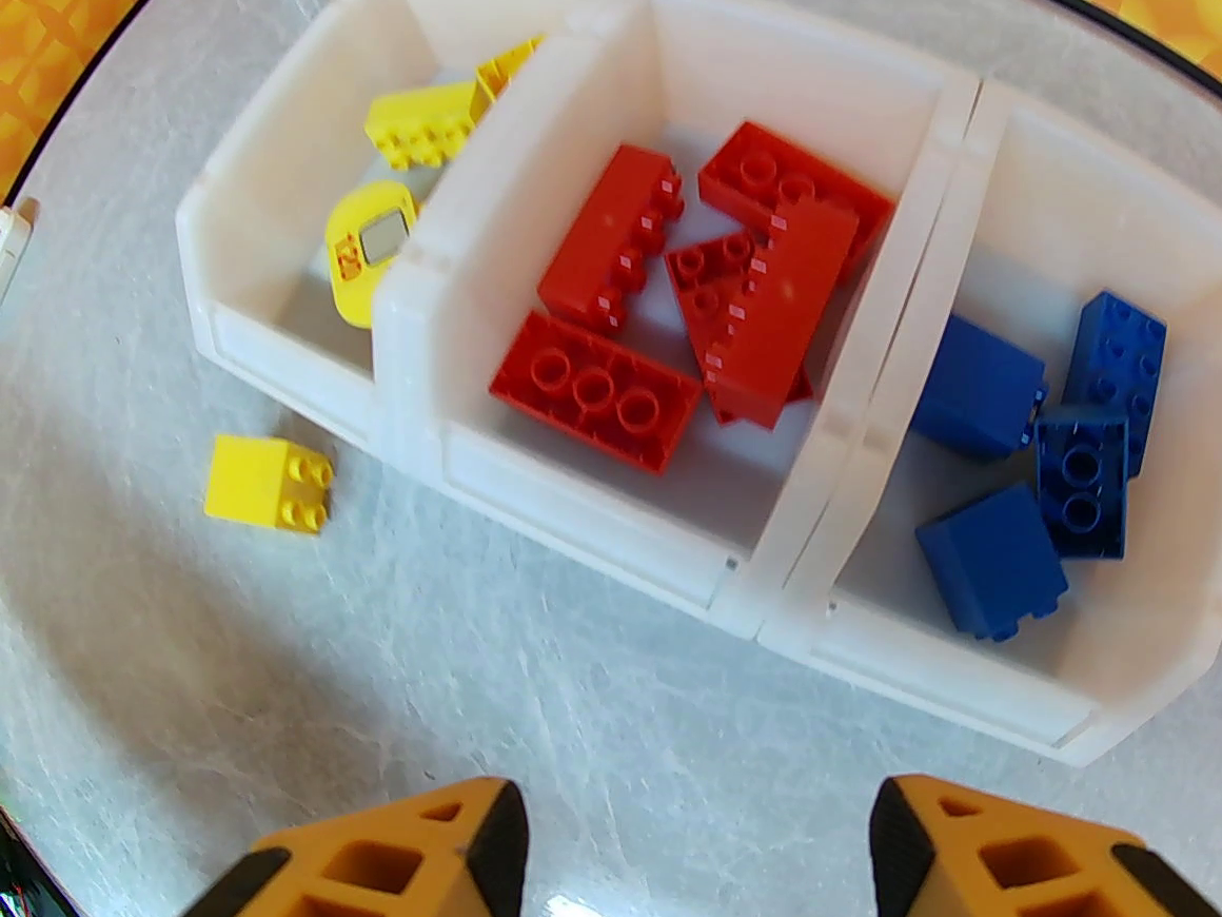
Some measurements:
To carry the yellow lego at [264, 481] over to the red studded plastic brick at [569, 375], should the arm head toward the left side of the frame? no
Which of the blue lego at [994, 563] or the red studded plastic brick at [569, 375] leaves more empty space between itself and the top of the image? the blue lego
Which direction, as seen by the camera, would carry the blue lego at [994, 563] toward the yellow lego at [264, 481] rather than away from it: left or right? left
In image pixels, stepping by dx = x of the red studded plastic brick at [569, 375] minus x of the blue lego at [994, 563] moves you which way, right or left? left
